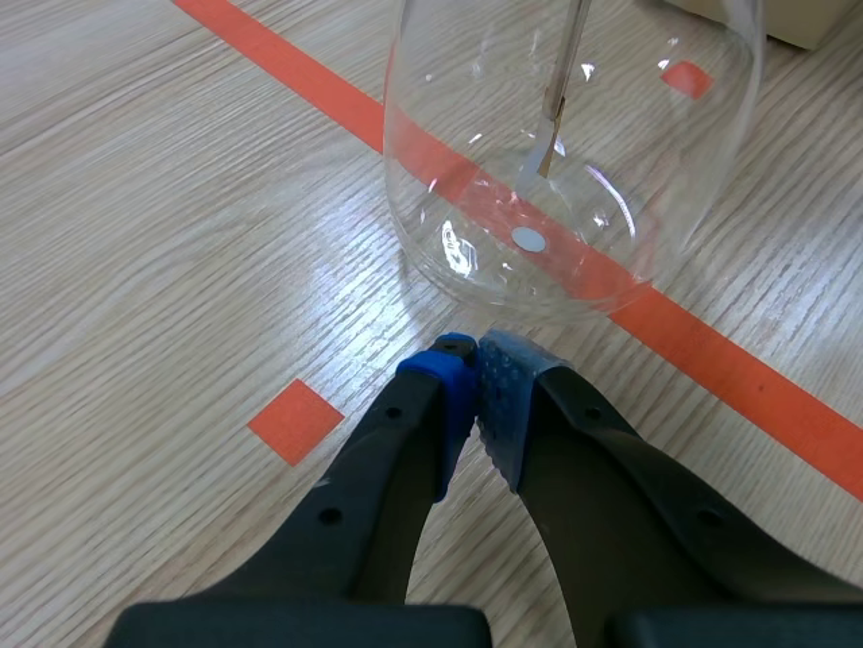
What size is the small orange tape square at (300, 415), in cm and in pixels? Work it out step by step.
Physical span ≈ 1.9 cm
Edge pixels: (271, 445), (319, 397)
Span in the image = √((319 − 271)² + (445 − 397)²) = 68 px
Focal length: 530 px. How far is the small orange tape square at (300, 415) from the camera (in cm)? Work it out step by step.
Distance = focal length × physical span / span in the image = 530 × 1.9 / 68 = 14.8 cm
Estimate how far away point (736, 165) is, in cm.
20.1
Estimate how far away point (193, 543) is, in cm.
13.6
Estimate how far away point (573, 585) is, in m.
0.089
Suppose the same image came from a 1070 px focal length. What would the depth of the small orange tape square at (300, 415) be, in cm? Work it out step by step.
Distance = focal length × physical span / span in the image = 1070 × 1.9 / 68 = 29.9 cm
